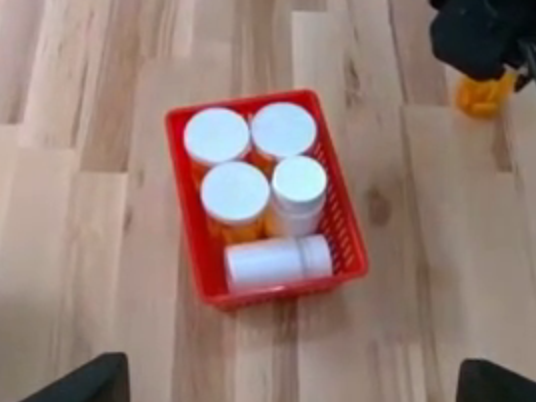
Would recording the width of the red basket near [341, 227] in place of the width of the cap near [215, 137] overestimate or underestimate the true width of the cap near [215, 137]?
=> overestimate
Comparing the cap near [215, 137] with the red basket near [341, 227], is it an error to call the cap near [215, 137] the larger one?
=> yes
